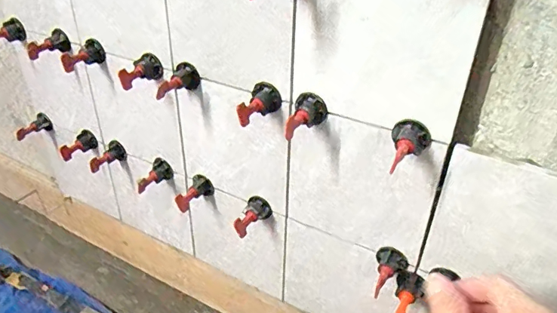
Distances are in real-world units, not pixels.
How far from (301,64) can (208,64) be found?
0.364ft

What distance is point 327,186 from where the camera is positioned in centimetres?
47.3

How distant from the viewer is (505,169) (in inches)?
14.56

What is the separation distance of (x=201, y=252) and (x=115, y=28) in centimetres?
33.8

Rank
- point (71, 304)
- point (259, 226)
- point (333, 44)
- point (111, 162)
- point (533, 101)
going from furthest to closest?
point (71, 304)
point (111, 162)
point (259, 226)
point (333, 44)
point (533, 101)

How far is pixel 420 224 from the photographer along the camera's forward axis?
43.9 centimetres

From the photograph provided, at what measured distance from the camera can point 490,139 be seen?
385 millimetres

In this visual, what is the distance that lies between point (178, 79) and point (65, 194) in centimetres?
44.5

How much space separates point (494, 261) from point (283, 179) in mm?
220

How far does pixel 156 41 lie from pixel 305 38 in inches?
7.46

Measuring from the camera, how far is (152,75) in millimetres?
507

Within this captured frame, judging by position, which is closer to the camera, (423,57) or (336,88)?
(423,57)

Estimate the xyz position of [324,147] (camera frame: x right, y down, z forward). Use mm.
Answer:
(45, -9, 444)

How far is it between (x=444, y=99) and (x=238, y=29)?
202 millimetres

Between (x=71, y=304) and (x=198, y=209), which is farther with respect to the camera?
(x=71, y=304)

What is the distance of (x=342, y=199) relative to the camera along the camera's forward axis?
0.47 m

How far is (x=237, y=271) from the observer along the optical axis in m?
0.64

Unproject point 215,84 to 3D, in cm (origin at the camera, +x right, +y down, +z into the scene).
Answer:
(-6.8, -7.7, 47.5)

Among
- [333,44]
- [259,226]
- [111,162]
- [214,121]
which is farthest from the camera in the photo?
[111,162]

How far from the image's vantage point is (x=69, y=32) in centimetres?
56.0

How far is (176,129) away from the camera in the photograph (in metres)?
0.55

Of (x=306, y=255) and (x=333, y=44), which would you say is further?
(x=306, y=255)

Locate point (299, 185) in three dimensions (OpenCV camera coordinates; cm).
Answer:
(2.3, 3.2, 49.2)
